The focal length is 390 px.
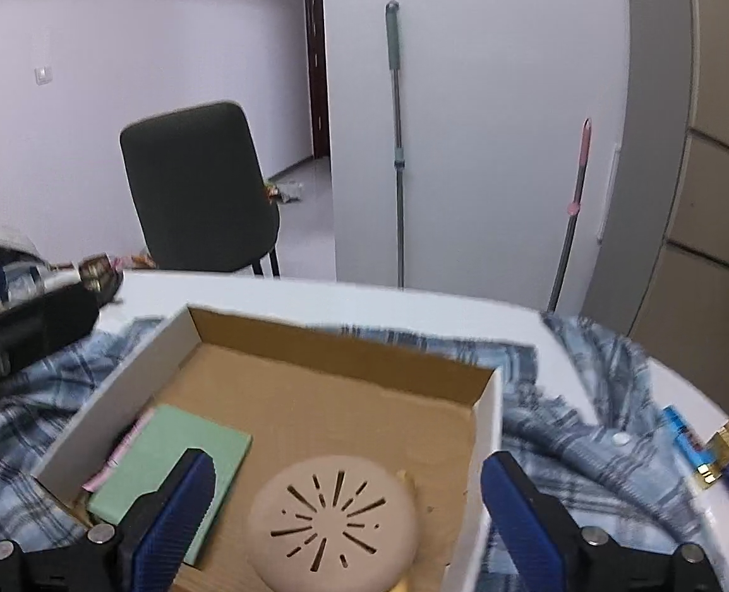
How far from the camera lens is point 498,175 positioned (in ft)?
3.810

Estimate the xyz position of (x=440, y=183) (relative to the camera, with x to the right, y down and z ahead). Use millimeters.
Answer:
(251, -376, 1234)

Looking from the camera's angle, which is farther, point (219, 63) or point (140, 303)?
point (219, 63)

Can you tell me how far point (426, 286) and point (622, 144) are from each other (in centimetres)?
88.2

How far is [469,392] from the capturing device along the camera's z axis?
0.242 metres

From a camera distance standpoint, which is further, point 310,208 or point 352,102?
point 310,208

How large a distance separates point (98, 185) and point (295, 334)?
1.957m

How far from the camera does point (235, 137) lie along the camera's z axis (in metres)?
0.910

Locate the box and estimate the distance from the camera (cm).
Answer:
(106, 427), 20.8 cm

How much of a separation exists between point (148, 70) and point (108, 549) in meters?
2.451

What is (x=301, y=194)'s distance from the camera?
311.6 cm

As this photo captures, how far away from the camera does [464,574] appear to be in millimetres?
130

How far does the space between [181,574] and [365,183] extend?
1.287m

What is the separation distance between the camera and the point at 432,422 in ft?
0.787

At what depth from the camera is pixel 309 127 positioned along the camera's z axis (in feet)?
12.610

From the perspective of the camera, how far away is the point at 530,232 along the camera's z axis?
3.995ft

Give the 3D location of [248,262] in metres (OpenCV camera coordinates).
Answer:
(-0.365, -0.111, 1.194)

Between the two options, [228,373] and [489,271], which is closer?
[228,373]
